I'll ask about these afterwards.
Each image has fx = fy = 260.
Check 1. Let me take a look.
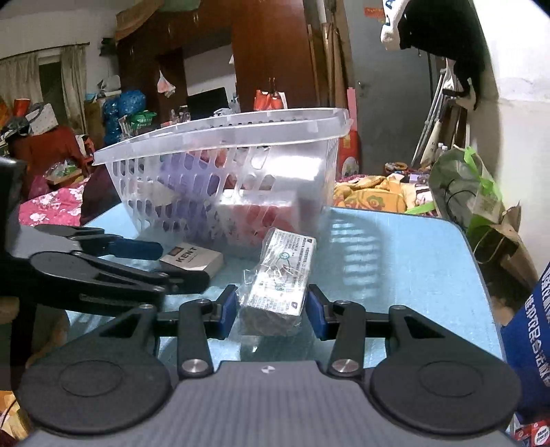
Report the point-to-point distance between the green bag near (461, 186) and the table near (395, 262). 69.9 cm
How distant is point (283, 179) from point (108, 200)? 107.9 cm
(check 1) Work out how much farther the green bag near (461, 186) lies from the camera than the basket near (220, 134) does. 49.7 cm
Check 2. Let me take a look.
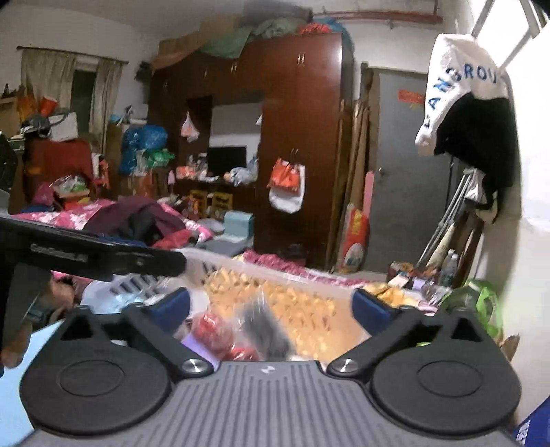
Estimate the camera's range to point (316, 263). 238.3 cm
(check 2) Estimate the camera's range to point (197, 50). 250.7 cm
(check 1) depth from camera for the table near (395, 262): 22.3 cm
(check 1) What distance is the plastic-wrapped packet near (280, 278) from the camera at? 13.1 cm
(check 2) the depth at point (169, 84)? 281.2 cm
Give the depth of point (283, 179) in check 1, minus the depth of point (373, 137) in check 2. -206.9 cm
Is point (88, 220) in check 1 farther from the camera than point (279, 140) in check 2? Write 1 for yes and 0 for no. 0
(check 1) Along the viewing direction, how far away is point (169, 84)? 265.6 cm
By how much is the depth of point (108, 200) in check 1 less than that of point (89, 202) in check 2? 129.5 cm
